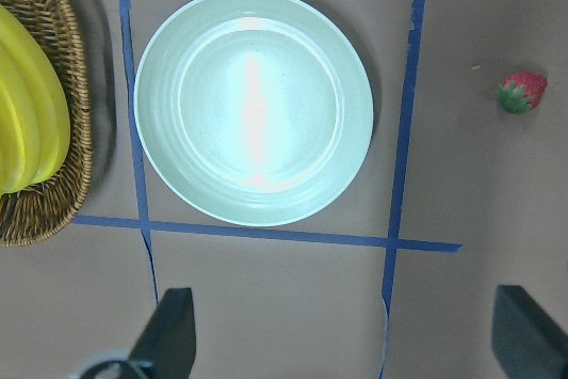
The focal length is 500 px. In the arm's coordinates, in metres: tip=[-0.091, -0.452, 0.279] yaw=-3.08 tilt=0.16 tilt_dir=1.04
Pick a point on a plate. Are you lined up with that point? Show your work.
Plate: pixel (254, 93)
Spot straight below the gripper: (356, 116)
Offset right in the image ≈ -0.086 m
Offset up in the image ≈ 0.016 m
Image right, in the arm's axes = (cos(yaw), sin(yaw)) = (cos(-3.08), sin(-3.08)) = (-0.998, -0.062)
Image up, in the arm's axes = (-sin(yaw), cos(yaw)) = (0.062, -0.998)
Move = offset right × image right + offset up × image up = -0.086 × (-0.998, -0.062) + 0.016 × (0.062, -0.998) = (0.087, -0.011) m
Goal = tip + move = (-0.091, -0.452) + (0.087, -0.011) = (-0.004, -0.463) m
Length of the move = √(0.087² + (-0.011)²) = 0.088 m
Lined up (within 0.02 m)? 0.088 ≥ 0.02, so no
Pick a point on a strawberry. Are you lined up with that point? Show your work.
Strawberry: pixel (522, 90)
Spot straight below the gripper: (356, 116)
Offset right in the image ≈ 0.124 m
Offset up in the image ≈ 0.022 m
Image right, in the arm's axes = (cos(yaw), sin(yaw)) = (cos(-3.08), sin(-3.08)) = (-0.998, -0.062)
Image up, in the arm's axes = (-sin(yaw), cos(yaw)) = (0.062, -0.998)
Move = offset right × image right + offset up × image up = 0.124 × (-0.998, -0.062) + 0.022 × (0.062, -0.998) = (-0.122, -0.030) m
Goal = tip + move = (-0.091, -0.452) + (-0.122, -0.030) = (-0.213, -0.482) m
Length of the move = √((-0.122)² + (-0.030)²) = 0.126 m
Lined up (within 0.02 m)? 0.126 ≥ 0.02, so no
